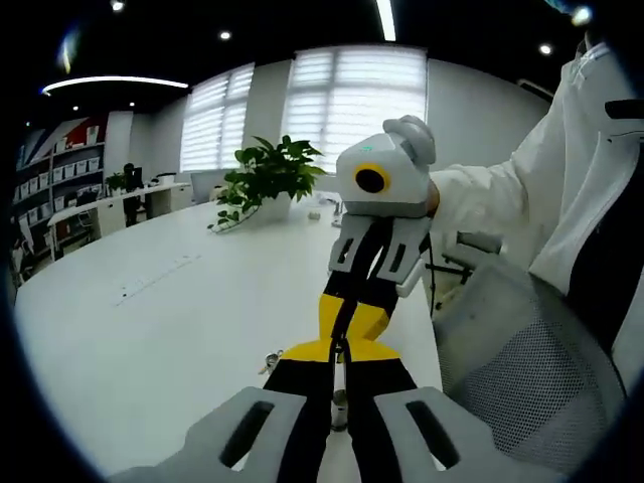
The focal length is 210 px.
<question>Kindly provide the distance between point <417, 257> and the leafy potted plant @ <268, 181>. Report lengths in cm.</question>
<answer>That's roughly 73.2 centimeters.</answer>
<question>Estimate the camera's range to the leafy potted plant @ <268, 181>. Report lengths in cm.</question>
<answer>It's about 76.2 centimeters away.</answer>
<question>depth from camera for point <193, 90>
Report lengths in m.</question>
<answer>Point <193, 90> sits about 2.593 meters away.</answer>
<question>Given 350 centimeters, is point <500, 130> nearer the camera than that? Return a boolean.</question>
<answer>true</answer>
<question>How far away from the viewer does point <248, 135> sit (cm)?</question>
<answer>Roughly 249.0 centimeters.</answer>
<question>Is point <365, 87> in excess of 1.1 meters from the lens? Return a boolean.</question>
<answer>true</answer>
